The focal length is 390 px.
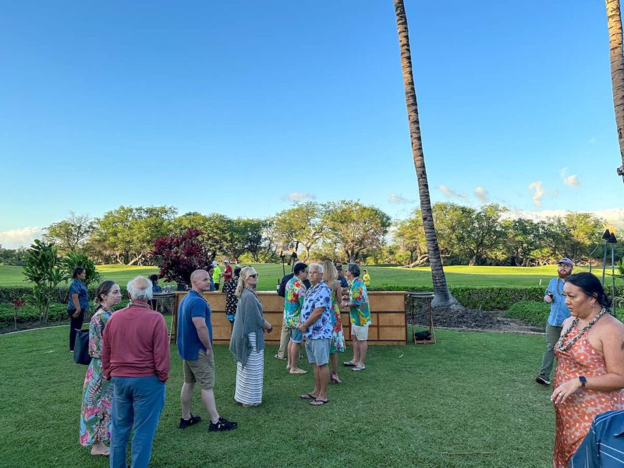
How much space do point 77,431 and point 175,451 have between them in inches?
55.5

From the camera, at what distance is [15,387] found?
20.0 feet

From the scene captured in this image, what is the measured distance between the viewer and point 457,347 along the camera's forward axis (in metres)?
8.45

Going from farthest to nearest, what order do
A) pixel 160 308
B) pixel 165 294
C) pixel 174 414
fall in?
pixel 160 308
pixel 165 294
pixel 174 414

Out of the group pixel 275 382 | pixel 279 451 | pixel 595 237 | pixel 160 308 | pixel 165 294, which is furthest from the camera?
pixel 595 237

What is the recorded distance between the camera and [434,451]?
389 cm

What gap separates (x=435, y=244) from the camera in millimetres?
12922

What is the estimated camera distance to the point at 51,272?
12.6m

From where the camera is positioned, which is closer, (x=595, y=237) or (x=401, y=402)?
(x=401, y=402)

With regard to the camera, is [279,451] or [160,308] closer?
[279,451]

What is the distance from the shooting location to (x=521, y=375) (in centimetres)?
637

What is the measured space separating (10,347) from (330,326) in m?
8.41

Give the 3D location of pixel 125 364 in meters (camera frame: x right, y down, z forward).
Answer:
(-1.50, 1.05, 3.16)

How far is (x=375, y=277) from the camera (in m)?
28.9

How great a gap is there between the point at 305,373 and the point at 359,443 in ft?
9.08

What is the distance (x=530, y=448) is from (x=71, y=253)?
15191 mm

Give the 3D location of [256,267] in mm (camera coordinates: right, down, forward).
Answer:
(-5802, 3519, 40969)

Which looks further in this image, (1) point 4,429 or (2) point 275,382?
(2) point 275,382

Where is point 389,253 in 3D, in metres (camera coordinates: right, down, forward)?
(11.02, 2.83, 56.31)

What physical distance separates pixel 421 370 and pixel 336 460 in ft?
11.2

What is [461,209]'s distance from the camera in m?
55.4

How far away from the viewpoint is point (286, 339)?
7.69 m

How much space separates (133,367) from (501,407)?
4.38 m
